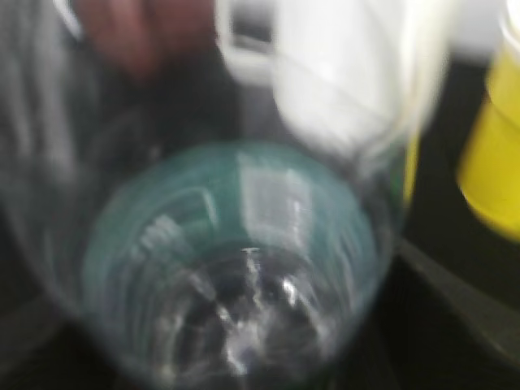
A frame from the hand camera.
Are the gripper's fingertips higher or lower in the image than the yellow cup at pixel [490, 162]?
lower

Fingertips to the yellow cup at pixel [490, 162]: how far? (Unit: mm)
95

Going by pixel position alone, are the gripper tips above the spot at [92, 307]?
yes

